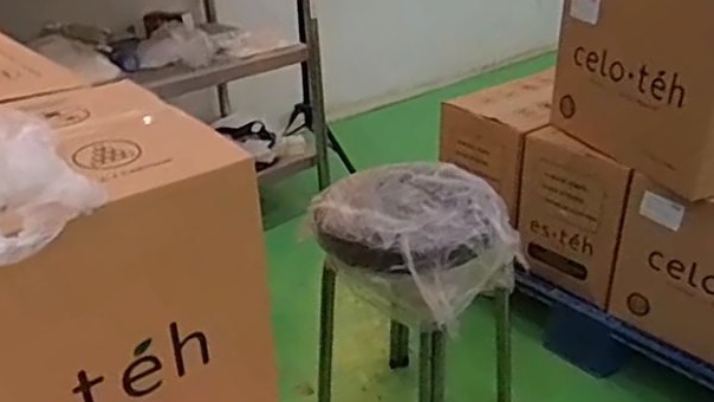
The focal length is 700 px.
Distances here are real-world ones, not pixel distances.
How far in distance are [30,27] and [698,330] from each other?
2.000 m

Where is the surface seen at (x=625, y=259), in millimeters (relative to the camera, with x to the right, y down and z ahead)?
(565, 123, 1437)

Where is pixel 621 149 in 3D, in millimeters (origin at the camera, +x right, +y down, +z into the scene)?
(552, -107, 1439)

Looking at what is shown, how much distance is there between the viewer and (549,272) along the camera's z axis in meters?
1.602

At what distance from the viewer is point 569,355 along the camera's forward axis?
64.36 inches

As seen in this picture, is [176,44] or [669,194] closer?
[669,194]

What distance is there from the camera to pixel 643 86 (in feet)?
4.345

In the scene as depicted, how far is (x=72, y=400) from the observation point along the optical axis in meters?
0.576

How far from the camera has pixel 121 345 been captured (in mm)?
595

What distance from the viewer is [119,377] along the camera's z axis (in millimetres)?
600

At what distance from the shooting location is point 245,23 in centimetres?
231.9

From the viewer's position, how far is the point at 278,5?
2259 millimetres

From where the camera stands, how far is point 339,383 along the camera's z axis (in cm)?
169.6

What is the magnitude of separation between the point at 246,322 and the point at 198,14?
1.831m

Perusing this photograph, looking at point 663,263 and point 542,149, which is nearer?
point 663,263

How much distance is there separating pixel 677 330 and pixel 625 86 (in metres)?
0.504

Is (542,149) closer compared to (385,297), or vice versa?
(385,297)

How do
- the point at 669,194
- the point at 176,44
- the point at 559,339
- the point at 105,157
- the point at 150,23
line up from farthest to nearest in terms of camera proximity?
the point at 150,23 → the point at 176,44 → the point at 559,339 → the point at 669,194 → the point at 105,157

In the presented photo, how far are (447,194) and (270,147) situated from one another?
1.050 m

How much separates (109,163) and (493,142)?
1.156 meters

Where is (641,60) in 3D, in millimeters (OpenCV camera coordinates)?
(537, -264, 1305)

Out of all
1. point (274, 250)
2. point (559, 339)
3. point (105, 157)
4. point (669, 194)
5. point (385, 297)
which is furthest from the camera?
point (559, 339)

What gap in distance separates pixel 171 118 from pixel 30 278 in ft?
0.675
